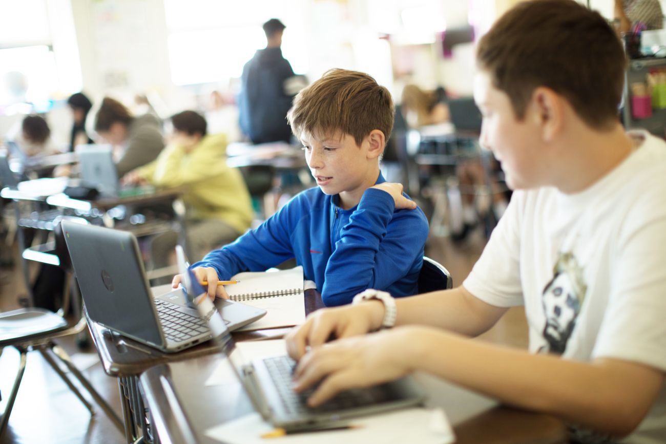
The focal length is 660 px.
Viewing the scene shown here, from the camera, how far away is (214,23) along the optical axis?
7953mm

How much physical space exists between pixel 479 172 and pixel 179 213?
2.48m

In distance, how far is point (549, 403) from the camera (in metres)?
0.68

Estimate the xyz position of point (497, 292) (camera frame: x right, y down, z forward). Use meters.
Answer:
(0.25, 0.11, 1.00)

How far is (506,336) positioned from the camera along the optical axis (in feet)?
9.09

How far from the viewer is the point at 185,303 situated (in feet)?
3.93

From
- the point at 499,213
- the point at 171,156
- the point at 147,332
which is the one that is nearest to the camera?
the point at 147,332

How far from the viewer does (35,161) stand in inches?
221

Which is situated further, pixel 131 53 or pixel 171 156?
pixel 131 53

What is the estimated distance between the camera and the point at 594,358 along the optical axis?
0.73 meters

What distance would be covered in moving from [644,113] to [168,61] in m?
6.14

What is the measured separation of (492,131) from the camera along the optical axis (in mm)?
816

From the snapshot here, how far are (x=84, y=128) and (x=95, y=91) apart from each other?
190cm

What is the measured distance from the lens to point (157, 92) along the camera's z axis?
7.64 m

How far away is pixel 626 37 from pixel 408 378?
7.84 ft

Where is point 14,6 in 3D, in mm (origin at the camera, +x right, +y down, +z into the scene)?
(-3356, -2274, 7008)

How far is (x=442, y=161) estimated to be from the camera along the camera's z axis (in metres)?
4.71

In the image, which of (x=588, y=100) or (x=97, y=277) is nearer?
(x=588, y=100)

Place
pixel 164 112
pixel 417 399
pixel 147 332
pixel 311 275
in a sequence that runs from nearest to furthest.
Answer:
pixel 417 399 → pixel 147 332 → pixel 311 275 → pixel 164 112

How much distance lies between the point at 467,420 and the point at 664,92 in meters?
2.43

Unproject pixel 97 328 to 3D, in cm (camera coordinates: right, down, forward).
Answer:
(-41, 19, 117)

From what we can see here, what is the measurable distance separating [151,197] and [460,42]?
17.4 ft

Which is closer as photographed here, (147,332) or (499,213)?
(147,332)
